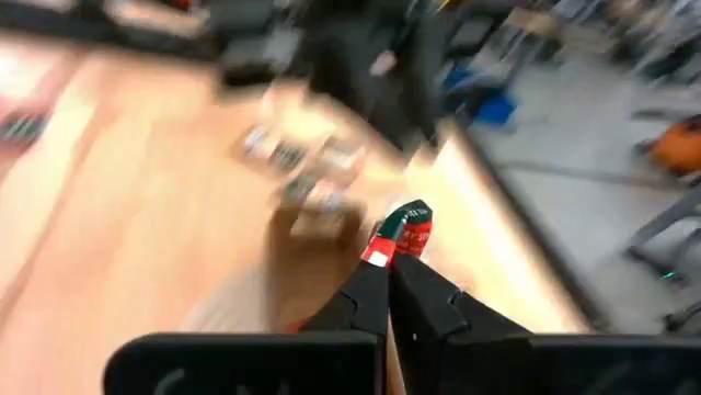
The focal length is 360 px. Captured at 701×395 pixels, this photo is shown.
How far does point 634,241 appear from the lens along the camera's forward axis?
211.5 cm

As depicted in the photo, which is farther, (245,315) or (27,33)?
(27,33)

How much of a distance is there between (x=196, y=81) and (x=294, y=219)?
26.3 cm

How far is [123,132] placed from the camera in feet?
1.203

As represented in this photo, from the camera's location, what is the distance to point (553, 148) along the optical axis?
2.739 m

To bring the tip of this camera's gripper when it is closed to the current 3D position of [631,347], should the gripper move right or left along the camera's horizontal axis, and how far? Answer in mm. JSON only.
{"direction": "right", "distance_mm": 17}

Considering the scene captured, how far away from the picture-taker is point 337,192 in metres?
0.388

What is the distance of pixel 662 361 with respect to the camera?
0.035m

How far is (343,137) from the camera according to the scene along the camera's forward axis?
1.556ft

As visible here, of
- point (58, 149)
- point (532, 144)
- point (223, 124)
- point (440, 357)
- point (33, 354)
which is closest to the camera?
point (440, 357)

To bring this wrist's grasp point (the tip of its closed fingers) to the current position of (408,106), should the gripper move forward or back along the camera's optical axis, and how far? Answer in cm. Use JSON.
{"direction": "forward", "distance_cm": 9.7}

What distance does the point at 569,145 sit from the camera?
2.872 meters

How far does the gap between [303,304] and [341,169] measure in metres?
0.181

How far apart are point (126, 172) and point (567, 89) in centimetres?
465.3

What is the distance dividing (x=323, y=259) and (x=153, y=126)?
0.796ft

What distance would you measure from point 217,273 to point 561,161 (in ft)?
9.481

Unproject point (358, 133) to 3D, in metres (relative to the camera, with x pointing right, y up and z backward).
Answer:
(0.009, 0.093, -0.497)

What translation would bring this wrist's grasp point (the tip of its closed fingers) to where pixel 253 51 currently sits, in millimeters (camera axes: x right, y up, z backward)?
(-61, 94, -70)

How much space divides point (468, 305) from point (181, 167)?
1.156 feet

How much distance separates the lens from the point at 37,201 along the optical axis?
28.5 cm

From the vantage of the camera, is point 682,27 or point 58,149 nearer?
point 58,149

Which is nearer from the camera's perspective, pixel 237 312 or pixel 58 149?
pixel 237 312

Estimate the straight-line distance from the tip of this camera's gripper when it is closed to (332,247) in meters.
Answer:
0.235

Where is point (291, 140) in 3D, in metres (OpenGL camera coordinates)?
(-0.075, 0.073, -0.441)

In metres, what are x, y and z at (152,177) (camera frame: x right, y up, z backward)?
(-0.191, 0.021, -0.336)

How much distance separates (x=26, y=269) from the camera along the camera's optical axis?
24.6 cm

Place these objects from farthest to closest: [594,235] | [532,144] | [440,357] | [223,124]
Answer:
[532,144], [594,235], [223,124], [440,357]
